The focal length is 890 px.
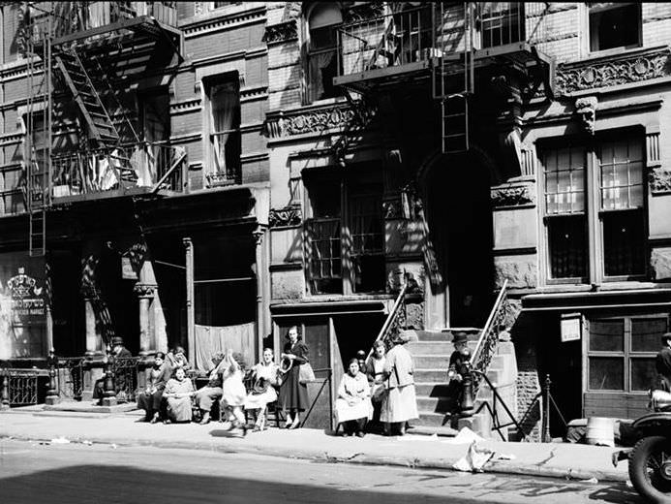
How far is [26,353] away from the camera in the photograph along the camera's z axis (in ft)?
80.6

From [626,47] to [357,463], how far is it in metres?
8.77

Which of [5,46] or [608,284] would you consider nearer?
[608,284]

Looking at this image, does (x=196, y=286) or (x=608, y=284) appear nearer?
(x=608, y=284)

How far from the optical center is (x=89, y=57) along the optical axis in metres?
23.0

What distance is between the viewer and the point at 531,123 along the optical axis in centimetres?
1662

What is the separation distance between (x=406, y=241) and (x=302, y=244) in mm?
2705

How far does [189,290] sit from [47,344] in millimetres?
5557

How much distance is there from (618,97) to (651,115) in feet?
2.27

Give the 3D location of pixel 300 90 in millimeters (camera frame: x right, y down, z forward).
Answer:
(-770, -3560, 19656)

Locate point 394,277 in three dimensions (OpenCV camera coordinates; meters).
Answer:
(1.19, 0.52, 17.97)

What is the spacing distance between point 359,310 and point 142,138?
783 cm

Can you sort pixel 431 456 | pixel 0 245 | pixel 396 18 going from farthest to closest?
pixel 0 245, pixel 396 18, pixel 431 456

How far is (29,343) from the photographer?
24.6m

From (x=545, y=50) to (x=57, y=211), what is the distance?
43.7 feet

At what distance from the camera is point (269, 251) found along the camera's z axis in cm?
2000

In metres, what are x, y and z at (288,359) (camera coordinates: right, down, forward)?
(-0.92, 2.08, 17.33)

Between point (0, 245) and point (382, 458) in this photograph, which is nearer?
point (382, 458)

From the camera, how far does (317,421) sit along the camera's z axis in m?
18.7

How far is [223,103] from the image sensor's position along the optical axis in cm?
2136

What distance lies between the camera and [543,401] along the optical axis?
16484 millimetres

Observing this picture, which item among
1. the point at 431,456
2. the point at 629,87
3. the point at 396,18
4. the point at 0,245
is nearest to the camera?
the point at 431,456

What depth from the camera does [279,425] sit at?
690 inches
